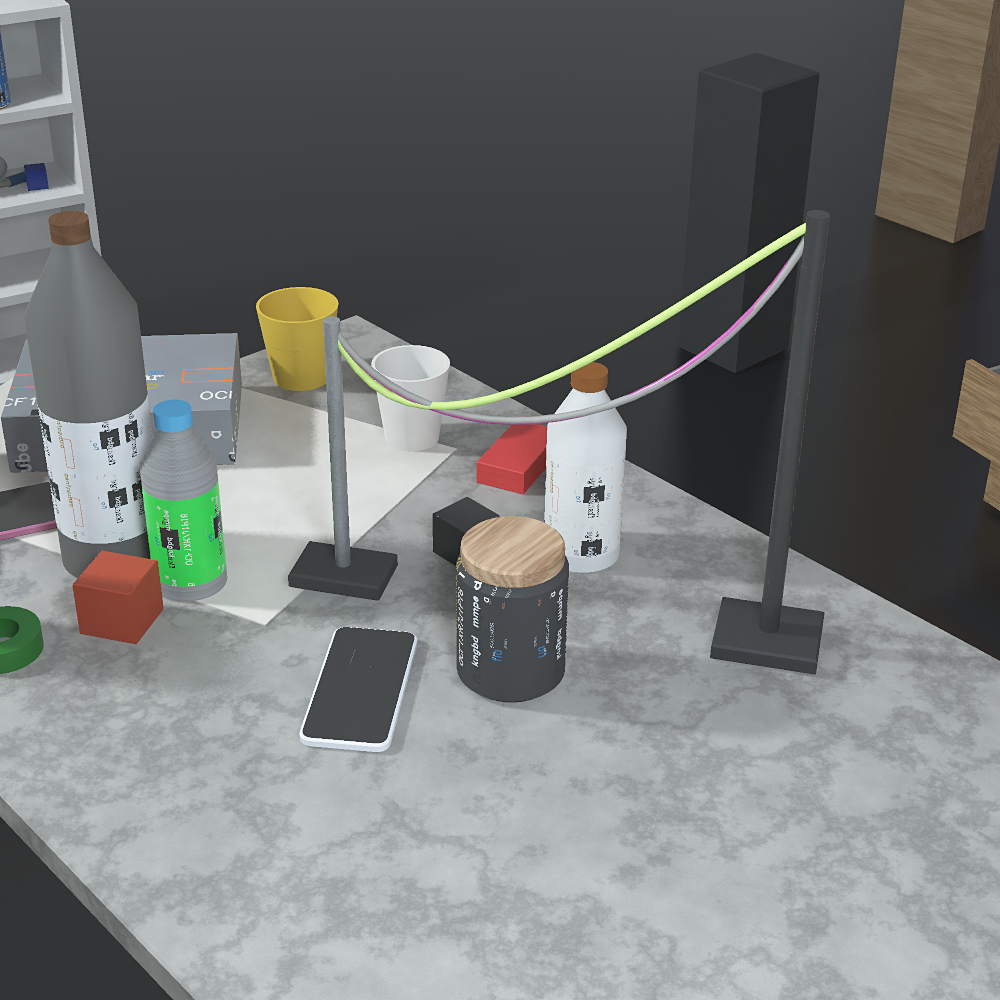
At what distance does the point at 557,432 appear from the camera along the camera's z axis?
1.385 m

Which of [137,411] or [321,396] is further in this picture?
[321,396]

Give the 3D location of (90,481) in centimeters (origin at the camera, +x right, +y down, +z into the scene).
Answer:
(-33.3, -1.5, 136.4)

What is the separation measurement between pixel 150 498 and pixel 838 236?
2.773m

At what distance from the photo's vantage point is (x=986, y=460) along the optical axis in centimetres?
300.8

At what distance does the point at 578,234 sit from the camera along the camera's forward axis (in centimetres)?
383.9

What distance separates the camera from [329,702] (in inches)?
50.28

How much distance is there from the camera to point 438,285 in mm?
3602

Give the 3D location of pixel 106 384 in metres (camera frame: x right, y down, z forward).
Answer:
(-0.310, -0.091, 1.323)

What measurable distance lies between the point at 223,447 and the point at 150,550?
0.671 ft

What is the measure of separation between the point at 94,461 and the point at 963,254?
2821mm

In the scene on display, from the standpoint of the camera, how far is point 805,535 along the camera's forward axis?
2.797 meters

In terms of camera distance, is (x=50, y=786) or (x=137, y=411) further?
(x=137, y=411)

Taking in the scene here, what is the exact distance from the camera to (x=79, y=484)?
136.7 centimetres

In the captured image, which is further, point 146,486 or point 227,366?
point 227,366

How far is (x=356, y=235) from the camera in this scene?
3.821m

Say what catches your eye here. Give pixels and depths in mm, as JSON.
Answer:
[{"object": "phone", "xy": [359, 690], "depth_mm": 1290}, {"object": "cup", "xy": [296, 335], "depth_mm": 1663}]

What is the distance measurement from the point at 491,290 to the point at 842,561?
1163 mm
